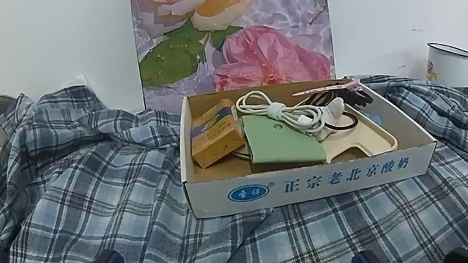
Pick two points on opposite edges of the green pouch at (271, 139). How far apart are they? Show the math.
True size ~ 7.0 cm
Edges: (245, 139), (316, 139)
Size in the image = 316 - 245 = 71 px
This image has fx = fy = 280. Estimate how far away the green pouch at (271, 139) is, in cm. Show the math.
Distance from the camera = focal length * true size / size in the image = 280 * 7.0 / 71 = 27.6 cm
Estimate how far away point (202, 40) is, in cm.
36.8
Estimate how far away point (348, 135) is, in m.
0.278
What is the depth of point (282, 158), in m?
0.247
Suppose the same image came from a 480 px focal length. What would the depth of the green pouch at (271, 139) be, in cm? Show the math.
Distance from the camera = focal length * true size / size in the image = 480 * 7.0 / 71 = 47.3 cm
